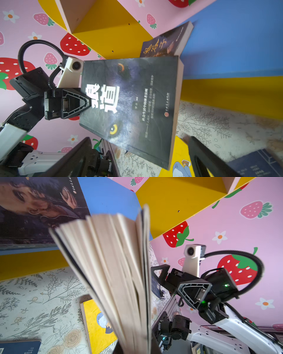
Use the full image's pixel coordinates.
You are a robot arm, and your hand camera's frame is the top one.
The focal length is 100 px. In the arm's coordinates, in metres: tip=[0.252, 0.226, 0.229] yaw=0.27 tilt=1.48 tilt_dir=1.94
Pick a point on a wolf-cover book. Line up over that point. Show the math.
Wolf-cover book: at (133, 107)
Going straight down, the gripper lands at: (183, 164)
Gap right in the picture ≈ -0.024 m
Gap up in the picture ≈ 0.068 m
Picture right, in the arm's axes = (cos(yaw), sin(yaw)) = (cos(0.27), sin(0.27)) = (0.964, 0.267)
Picture up, in the arm's axes = (-sin(yaw), cos(yaw)) = (-0.267, 0.964)
Move = gap right · picture right + gap up · picture up = -0.024 · (0.964, 0.267) + 0.068 · (-0.267, 0.964) = (-0.041, 0.059) m
Target = tip + move = (0.252, 0.226) + (-0.041, 0.059) = (0.211, 0.285) m
Length of the move = √((-0.041)² + 0.059²) = 0.072 m
Already lined up (within 0.02 m)? 0.072 ≥ 0.02, so no
